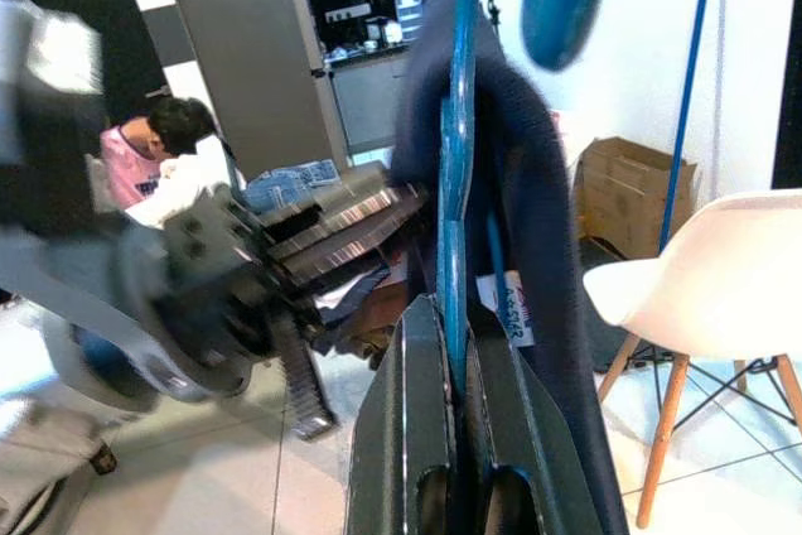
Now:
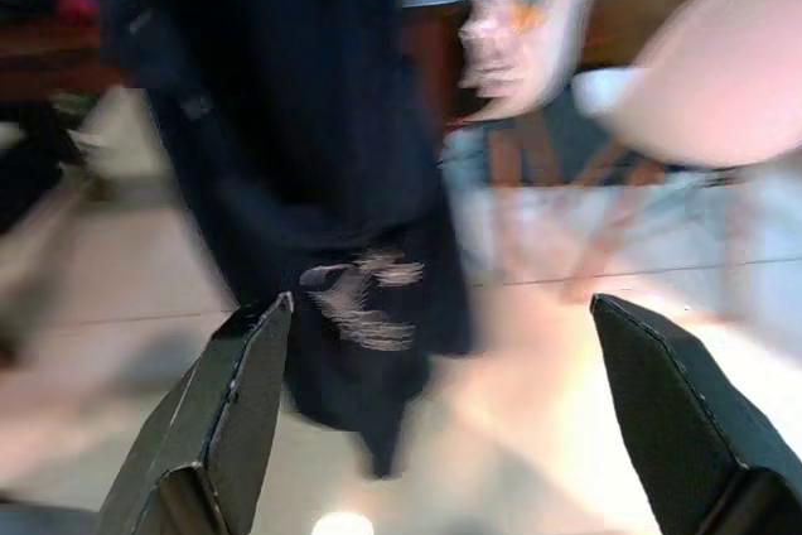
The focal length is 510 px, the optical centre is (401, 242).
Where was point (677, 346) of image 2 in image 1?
on the gripper
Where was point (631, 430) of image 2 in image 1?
on the gripper
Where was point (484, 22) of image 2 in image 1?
hidden
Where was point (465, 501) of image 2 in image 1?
out of view
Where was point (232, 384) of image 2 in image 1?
on the gripper
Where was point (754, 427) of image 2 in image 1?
on the gripper
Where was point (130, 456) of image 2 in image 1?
on the gripper
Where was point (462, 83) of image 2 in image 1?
hidden
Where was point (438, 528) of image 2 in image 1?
out of view
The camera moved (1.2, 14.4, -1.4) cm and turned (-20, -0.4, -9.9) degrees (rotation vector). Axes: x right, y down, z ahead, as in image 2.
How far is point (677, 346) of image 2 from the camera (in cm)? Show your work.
In image 1: it moves with the camera, so can't triangulate
Depth by eye ≈ 8.5 cm
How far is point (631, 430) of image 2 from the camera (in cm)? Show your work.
In image 1: it moves with the camera, so can't triangulate
Depth by eye ≈ 9.4 cm
